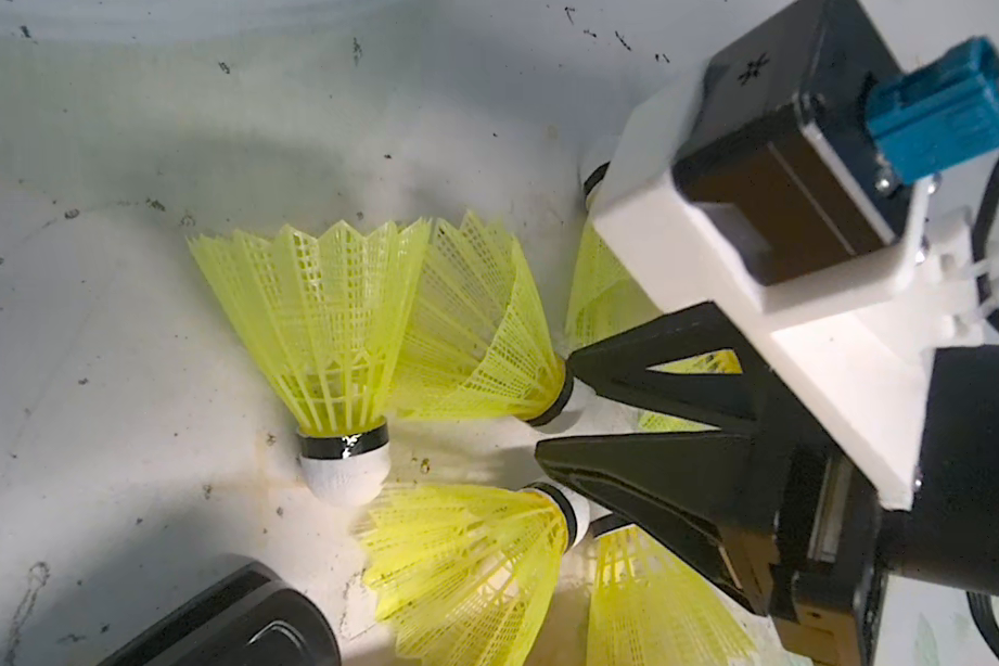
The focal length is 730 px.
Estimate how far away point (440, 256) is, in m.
0.220
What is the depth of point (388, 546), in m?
0.236
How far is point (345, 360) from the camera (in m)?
0.204
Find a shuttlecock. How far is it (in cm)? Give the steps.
Pixel: (317, 298)
Edge pixels: (309, 236), (316, 494)
Apparent span = √((316 - 309)² + (494 - 236)²) = 258 px
Actual span ≈ 7.1 cm
Distance from the camera = focal length × actual span / apparent span = 730 × 7.1 / 258 = 20.1 cm
